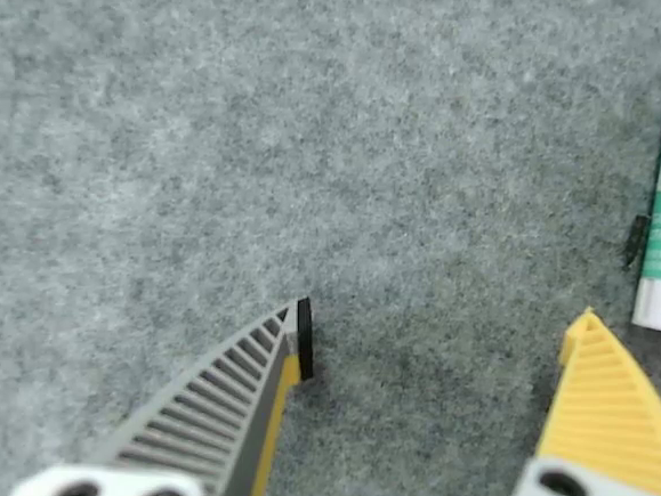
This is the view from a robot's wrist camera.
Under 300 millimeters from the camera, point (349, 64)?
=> Yep.
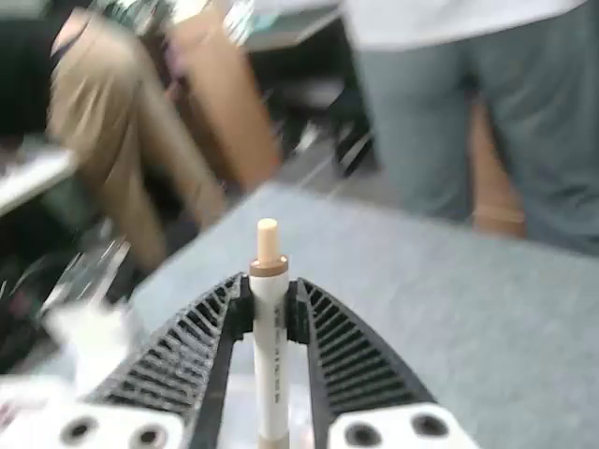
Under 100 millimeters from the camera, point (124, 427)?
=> Yep.
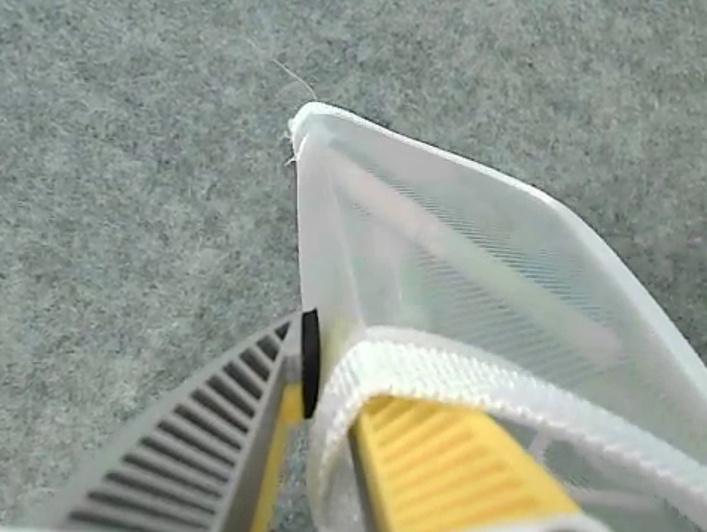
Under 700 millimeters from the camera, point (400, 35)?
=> Yep.
